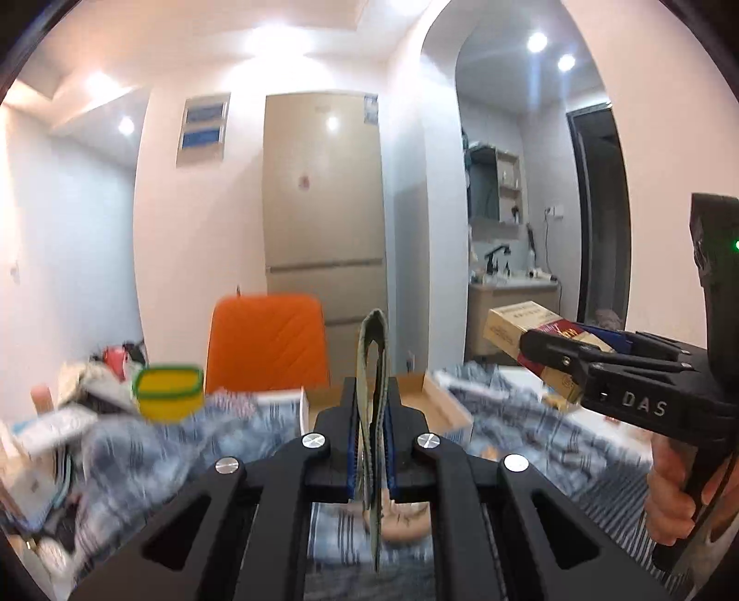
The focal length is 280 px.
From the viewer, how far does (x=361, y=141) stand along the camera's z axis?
3.593 ft

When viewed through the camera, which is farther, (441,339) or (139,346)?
(139,346)

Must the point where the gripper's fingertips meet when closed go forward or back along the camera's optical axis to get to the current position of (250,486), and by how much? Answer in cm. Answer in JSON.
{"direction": "back", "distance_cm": 7.3}

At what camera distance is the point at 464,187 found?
135.3 centimetres

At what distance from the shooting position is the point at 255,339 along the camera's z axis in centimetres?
74.2

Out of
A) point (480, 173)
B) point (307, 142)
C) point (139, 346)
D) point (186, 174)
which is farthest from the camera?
point (139, 346)

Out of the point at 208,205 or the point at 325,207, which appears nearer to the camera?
the point at 325,207

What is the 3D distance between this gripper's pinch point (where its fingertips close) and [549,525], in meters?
0.099

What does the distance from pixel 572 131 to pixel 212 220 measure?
8.445 ft

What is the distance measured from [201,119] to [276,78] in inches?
21.96

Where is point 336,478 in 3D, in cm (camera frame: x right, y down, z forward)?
(-0.9, 4.3, 6.5)

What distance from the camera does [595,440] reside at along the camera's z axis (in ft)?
0.956

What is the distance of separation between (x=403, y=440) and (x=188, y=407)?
44.9 cm

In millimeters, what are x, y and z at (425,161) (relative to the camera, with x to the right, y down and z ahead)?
(282, -759, 1274)

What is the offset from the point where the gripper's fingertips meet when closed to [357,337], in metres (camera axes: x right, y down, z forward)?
(-0.055, 0.079, 1.130)

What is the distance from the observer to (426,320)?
58.07 inches

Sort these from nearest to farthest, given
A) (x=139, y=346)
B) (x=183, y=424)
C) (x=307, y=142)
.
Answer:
(x=183, y=424), (x=307, y=142), (x=139, y=346)

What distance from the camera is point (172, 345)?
1.478 m

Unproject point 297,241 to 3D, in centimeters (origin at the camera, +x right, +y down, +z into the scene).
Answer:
(-29.5, -28.7, 110.8)

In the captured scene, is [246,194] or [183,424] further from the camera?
[246,194]

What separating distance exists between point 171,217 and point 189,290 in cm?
46.5

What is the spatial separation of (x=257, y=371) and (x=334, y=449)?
741mm

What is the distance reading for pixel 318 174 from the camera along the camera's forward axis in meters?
1.075

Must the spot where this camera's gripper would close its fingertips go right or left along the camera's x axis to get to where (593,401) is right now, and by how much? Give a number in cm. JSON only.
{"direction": "right", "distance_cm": 9.7}

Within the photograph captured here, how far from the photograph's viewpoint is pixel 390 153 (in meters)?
1.632

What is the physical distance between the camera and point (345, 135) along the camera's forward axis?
3.505 ft

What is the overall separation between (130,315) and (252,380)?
2.987m
